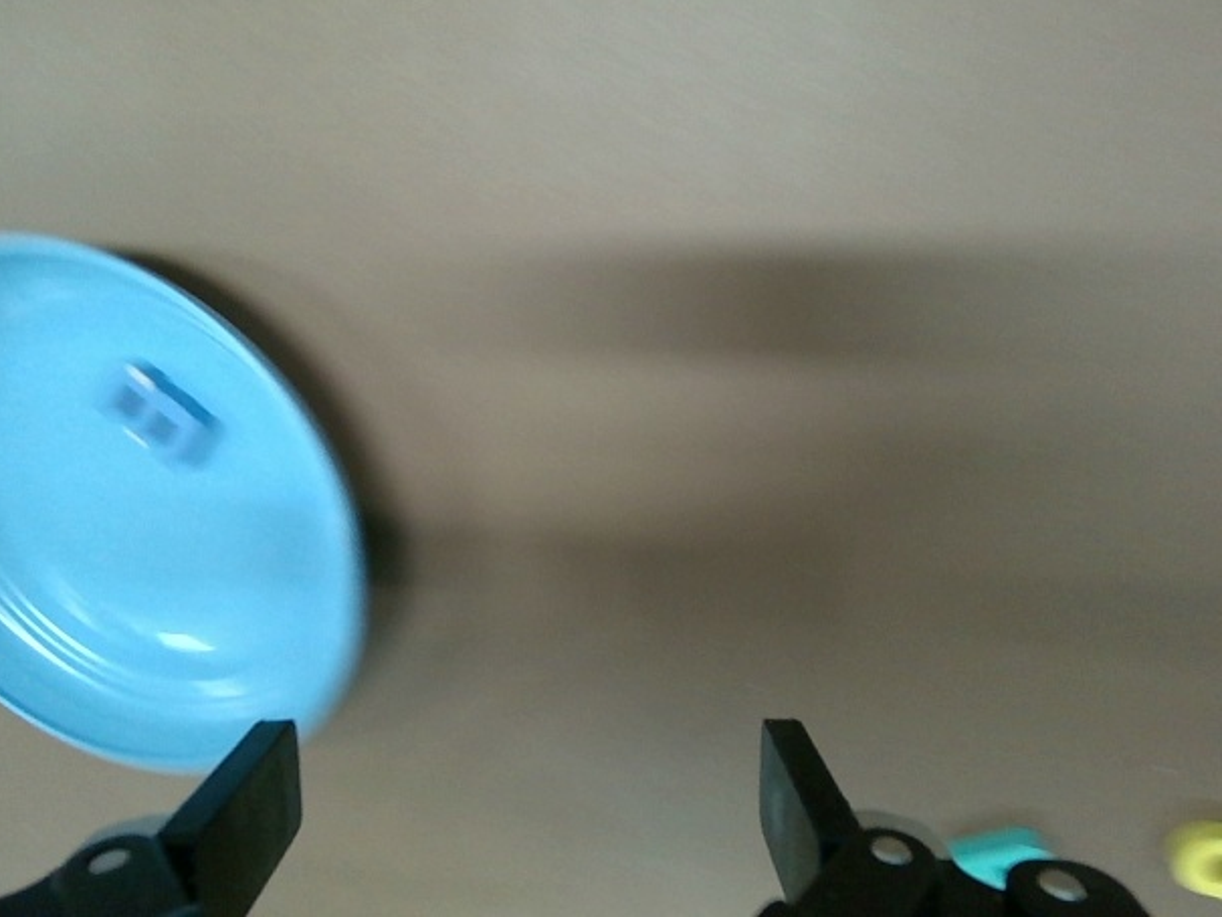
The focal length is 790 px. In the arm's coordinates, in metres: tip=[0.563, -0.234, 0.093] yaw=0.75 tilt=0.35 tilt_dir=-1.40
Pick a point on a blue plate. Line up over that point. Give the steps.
Blue plate: pixel (51, 617)
Spot straight below the gripper: (608, 518)
Error right in the image ~ -0.222 m
Error up in the image ~ -0.055 m
Image right, in the arm's axes = (cos(yaw), sin(yaw)) = (cos(0.75), sin(0.75)) = (0.732, 0.682)
Image up, in the arm's axes = (-sin(yaw), cos(yaw)) = (-0.682, 0.732)
Move = error right * image right + error up * image up = -0.222 * (0.732, 0.682) + (-0.055) * (-0.682, 0.732) = (-0.125, -0.192) m
Target = tip + move = (0.563, -0.234) + (-0.125, -0.192) = (0.438, -0.426) m
Length of the move = sqrt((-0.125)**2 + (-0.192)**2) = 0.229 m
Lined up before the move (within 0.02 m)? 0.229 >= 0.02, so no
